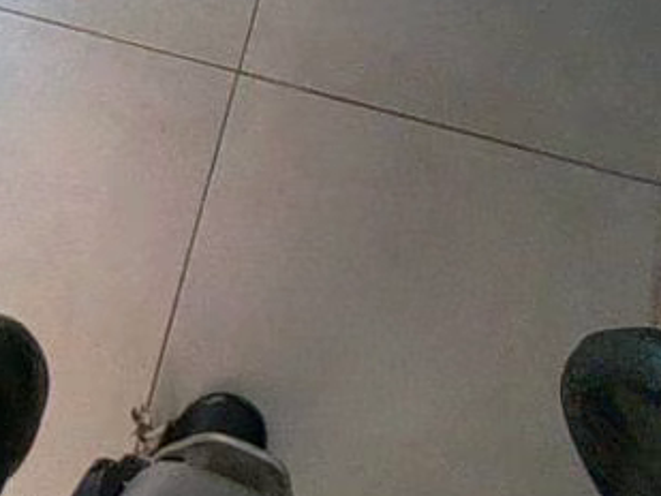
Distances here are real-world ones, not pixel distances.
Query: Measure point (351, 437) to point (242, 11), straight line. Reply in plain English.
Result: A straight line from point (351, 437) to point (242, 11) would be 312 millimetres long.
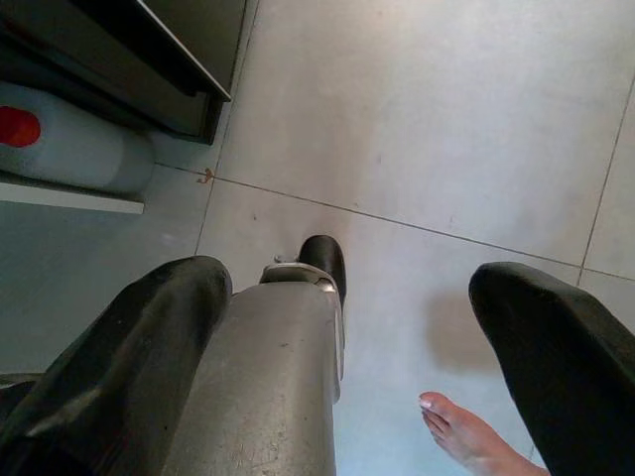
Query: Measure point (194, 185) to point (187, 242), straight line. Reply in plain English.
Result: A straight line from point (194, 185) to point (187, 242) would be 92 millimetres long.
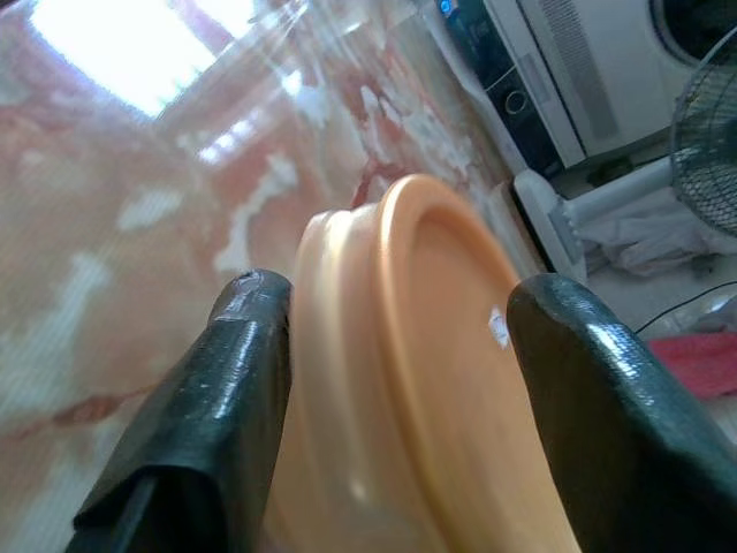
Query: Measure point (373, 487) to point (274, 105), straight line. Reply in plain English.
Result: A straight line from point (373, 487) to point (274, 105) would be 180 millimetres long.
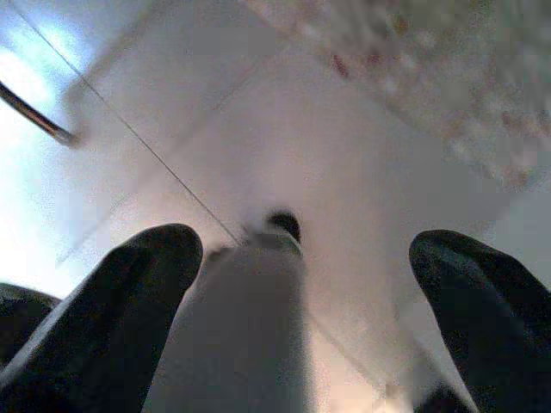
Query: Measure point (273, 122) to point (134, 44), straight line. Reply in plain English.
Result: A straight line from point (273, 122) to point (134, 44) would be 301 millimetres long.
